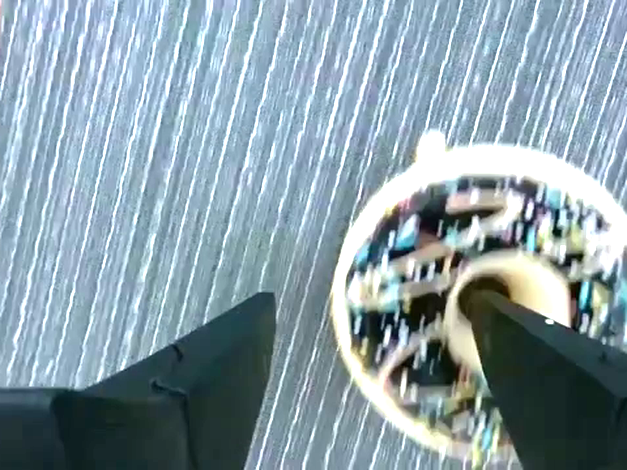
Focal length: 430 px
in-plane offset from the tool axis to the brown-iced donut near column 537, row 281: right: 3.8cm and up: 1.1cm
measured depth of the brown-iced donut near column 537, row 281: 10.3cm
